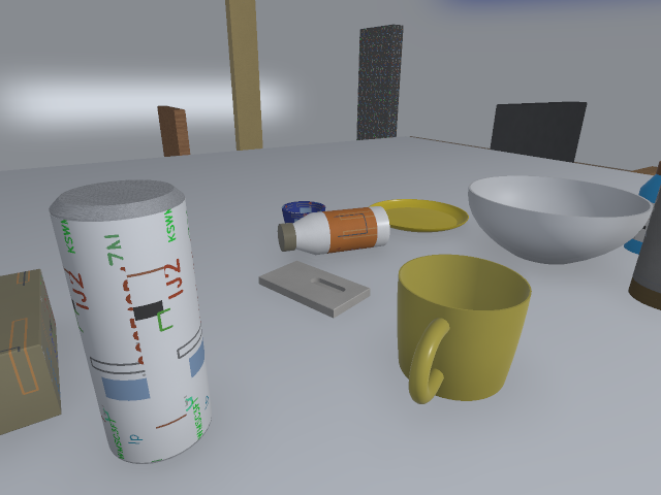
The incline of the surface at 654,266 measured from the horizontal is 90°.
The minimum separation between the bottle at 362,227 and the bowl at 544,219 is 9.1 cm.
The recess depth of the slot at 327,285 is 0.4 cm.
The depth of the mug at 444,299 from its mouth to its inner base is 6.2 cm.
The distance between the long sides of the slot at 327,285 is 1.2 cm.
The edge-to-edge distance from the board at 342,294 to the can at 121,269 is 12.3 cm.
